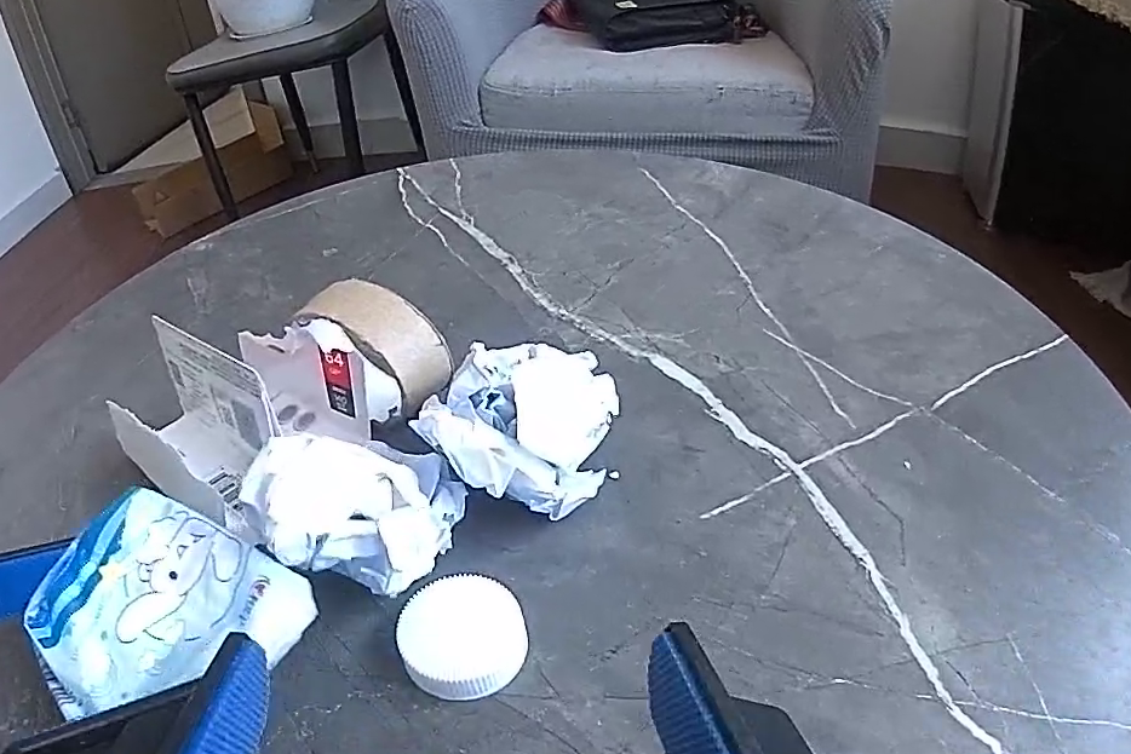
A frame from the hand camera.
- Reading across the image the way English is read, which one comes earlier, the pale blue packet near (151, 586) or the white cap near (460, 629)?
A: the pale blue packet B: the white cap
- A: the pale blue packet
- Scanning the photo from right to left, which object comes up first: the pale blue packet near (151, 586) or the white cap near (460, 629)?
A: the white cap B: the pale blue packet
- A: the white cap
